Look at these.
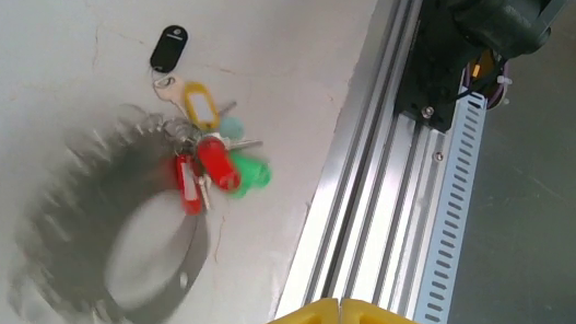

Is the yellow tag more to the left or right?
left
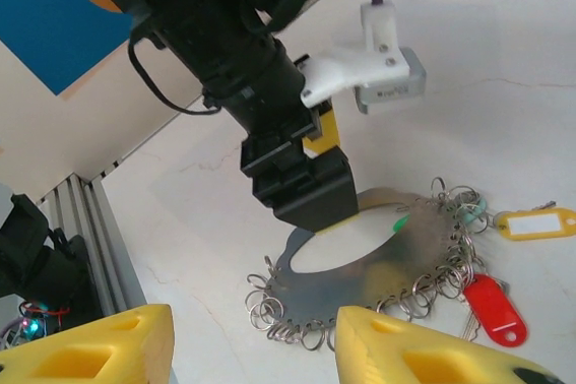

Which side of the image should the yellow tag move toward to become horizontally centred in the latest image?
left
